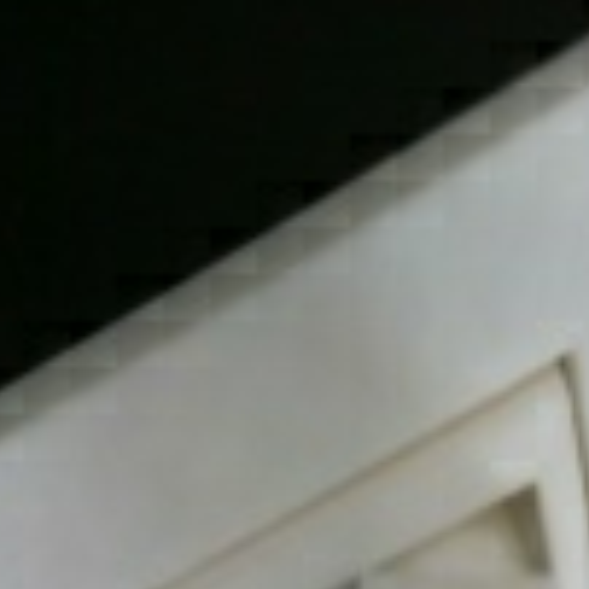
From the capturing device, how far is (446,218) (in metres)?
0.13

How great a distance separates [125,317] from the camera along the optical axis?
16.8 centimetres

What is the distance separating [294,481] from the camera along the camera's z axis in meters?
0.14

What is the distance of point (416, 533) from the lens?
0.454 ft

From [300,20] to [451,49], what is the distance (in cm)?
2.6

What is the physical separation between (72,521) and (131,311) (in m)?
0.03

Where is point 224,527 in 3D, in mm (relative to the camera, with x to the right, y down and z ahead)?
(-10, 20, 141)

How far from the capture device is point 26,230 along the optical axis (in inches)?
6.66

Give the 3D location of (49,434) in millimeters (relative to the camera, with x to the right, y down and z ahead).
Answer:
(-36, 12, 142)

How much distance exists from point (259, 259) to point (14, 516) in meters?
0.04

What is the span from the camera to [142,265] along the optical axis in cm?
16.8

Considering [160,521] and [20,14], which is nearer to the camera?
[160,521]

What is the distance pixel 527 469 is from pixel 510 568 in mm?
12

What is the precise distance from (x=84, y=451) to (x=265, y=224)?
4.0 centimetres

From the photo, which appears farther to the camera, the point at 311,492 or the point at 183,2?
the point at 183,2

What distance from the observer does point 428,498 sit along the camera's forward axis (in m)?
0.14

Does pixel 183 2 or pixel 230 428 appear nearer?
pixel 230 428

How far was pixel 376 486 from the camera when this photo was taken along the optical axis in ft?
0.45

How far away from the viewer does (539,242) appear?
0.427ft

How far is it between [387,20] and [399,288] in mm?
36

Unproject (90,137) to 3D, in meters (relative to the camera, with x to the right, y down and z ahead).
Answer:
(-0.035, -0.015, 0.166)
